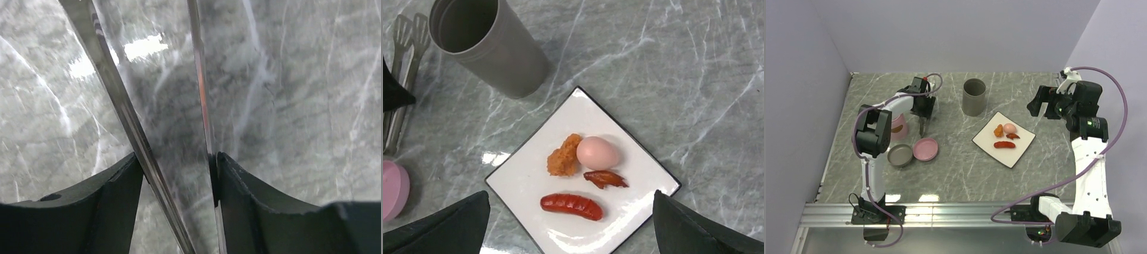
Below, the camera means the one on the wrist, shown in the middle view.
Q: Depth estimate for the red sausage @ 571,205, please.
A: 408 millimetres.
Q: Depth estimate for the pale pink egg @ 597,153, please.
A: 394 millimetres.
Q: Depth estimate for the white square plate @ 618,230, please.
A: 405 millimetres.
